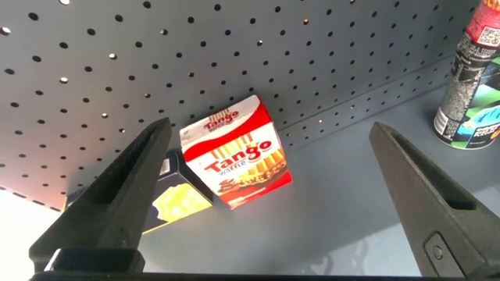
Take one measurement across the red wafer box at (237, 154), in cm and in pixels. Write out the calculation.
Physical size ≈ 9.8 cm
Endpoints: (196, 174), (277, 136)
Size in the image = √((277 - 196)² + (174 - 136)²) = 89 px
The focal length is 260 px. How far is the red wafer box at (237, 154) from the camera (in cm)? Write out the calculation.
Distance from the camera = focal length · physical size / size in the image = 260 · 9.8 / 89 = 28.6 cm
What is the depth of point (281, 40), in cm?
25.2
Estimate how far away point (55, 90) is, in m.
0.23
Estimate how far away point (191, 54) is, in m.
0.24
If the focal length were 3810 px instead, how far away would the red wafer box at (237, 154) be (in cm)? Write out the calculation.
Distance from the camera = focal length · physical size / size in the image = 3810 · 9.8 / 89 = 419.5 cm
